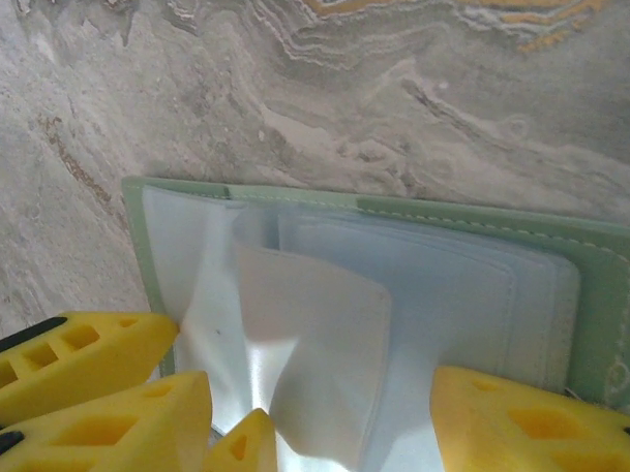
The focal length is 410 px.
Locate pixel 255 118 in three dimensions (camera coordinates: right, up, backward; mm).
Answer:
(-17, 34, -115)

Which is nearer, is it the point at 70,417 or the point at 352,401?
the point at 70,417

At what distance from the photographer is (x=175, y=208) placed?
0.143 meters

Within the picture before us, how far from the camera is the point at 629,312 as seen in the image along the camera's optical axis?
0.071m

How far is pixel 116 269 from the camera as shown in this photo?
0.630 ft

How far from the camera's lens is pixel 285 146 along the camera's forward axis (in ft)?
0.364

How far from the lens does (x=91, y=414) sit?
7.2cm

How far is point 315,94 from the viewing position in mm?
101

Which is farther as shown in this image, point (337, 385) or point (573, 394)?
point (337, 385)

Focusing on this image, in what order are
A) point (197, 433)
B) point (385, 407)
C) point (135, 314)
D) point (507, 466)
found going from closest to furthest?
1. point (507, 466)
2. point (197, 433)
3. point (385, 407)
4. point (135, 314)

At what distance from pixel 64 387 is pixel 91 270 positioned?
0.092 meters

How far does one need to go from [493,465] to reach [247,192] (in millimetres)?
92

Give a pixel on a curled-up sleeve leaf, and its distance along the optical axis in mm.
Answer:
(317, 358), 116 mm

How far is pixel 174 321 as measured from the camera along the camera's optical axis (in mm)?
162

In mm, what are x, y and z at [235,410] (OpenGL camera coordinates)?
(-30, -65, -150)

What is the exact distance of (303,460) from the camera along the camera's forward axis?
0.435 feet

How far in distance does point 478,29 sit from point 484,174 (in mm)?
27

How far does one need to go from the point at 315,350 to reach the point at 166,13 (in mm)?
115
